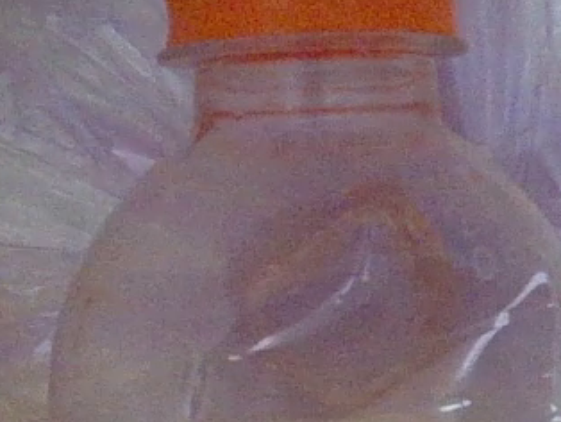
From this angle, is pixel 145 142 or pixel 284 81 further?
pixel 145 142

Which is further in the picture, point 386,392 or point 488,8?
point 488,8

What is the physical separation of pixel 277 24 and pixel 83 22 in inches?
2.88

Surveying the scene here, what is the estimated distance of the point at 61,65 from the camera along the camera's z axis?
0.449 ft

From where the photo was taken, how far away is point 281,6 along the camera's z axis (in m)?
0.07

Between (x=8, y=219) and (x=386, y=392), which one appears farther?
(x=8, y=219)

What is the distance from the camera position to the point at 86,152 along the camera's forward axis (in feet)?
0.46

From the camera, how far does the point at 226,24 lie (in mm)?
73

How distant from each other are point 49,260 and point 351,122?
3.82 inches

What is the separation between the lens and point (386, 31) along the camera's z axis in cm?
7.2

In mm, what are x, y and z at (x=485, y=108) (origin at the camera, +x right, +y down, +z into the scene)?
(38, -19, 132)

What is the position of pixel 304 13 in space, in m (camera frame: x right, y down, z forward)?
(0.002, -0.019, 0.071)

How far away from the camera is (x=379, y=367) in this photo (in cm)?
6.4

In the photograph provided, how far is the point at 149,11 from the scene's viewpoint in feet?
0.43

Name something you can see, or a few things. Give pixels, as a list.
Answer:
- clear plastic bottle (324, 406)

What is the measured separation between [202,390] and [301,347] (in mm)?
10

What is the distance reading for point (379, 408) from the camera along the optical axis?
63mm

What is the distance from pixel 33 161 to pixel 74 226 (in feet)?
0.05
